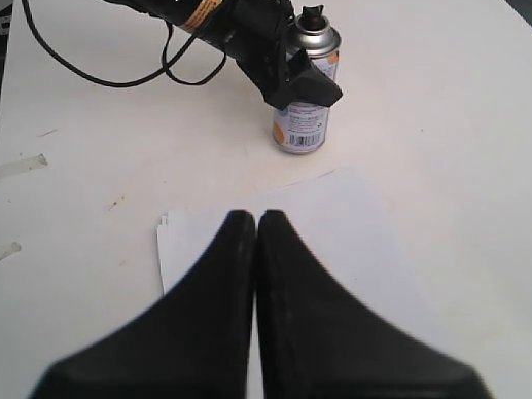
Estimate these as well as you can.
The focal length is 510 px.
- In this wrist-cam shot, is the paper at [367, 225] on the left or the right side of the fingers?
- Right, judging by the image.
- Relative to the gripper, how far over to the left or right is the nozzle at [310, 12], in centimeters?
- 5.7cm right or so.
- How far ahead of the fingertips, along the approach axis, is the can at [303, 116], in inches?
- Roughly 14.4in ahead of the tips.
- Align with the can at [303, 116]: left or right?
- Right, I think.
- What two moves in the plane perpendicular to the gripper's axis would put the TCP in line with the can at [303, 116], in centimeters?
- Go 5.5cm right and 8.6cm down.
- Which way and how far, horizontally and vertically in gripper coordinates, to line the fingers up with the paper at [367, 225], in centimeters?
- Move the gripper 11.6cm right and 18.1cm down.
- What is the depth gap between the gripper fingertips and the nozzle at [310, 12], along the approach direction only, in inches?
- The nozzle at [310, 12]: 14.3in.
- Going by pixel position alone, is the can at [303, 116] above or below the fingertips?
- In the picture, the can at [303, 116] is above the fingertips.
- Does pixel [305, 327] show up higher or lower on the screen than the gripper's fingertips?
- In the picture, pixel [305, 327] appears lower than the gripper's fingertips.
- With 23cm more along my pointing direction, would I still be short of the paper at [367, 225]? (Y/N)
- Y
